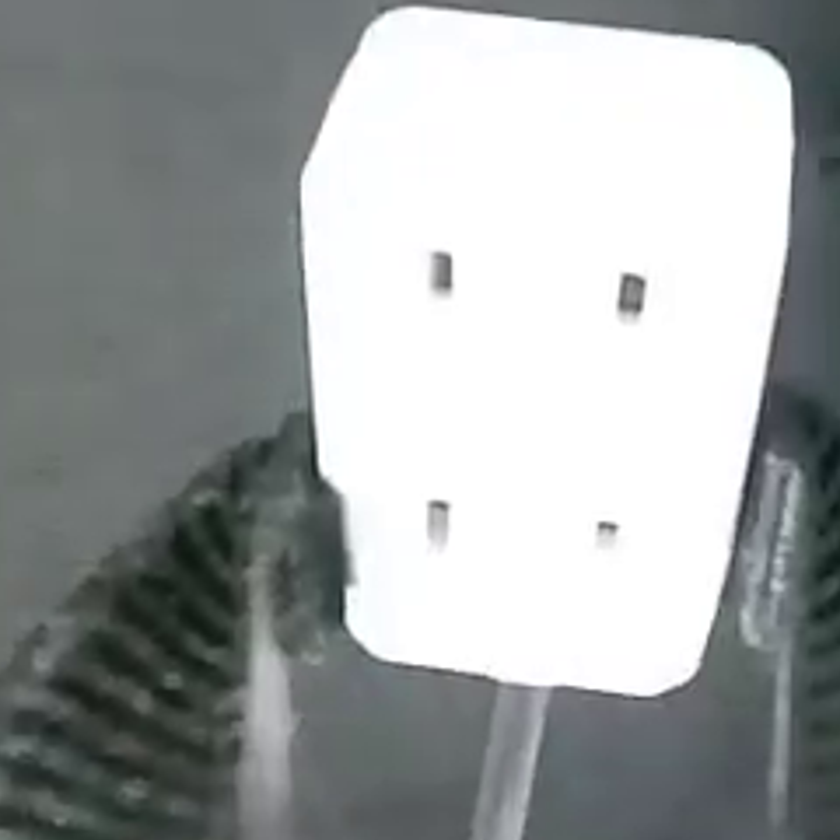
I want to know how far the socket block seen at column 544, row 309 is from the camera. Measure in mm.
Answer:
From the viewpoint of this photo, the socket block seen at column 544, row 309 is 111 mm away.
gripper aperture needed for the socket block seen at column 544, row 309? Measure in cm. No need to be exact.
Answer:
The span of the socket block seen at column 544, row 309 from edge to edge is 3 cm.
